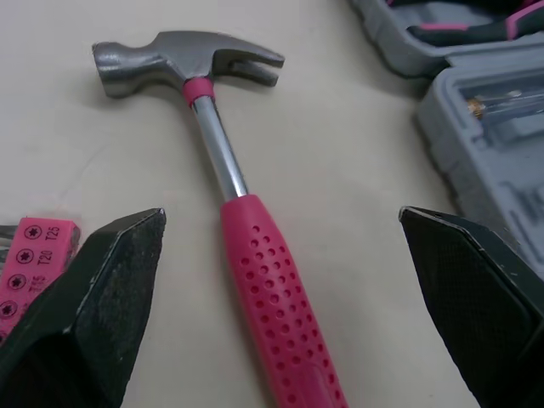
Depth check: is the pink bit holder at [34, 255] in front of the spot at [290, 206] from the camera's point of view?
(A) No
(B) Yes
Answer: B
Depth estimate for the spot at [283, 316], please.
(A) 0.156 metres
(B) 0.098 metres
Answer: B
Which of the spot at [217, 376] and the spot at [437, 266] is at the front, depth-wise?
(A) the spot at [217, 376]
(B) the spot at [437, 266]
Answer: B
What depth would a depth sensor at the camera report for the spot at [199, 164]?
(A) 0.124 metres
(B) 0.214 metres
Answer: A
Can you tell how far the spot at [542, 257] is from the camera?
(A) 0.231 metres
(B) 0.116 metres
Answer: B
Can you tell how far the spot at [178, 184] is from the camera?
(A) 0.120 metres
(B) 0.168 metres
Answer: A
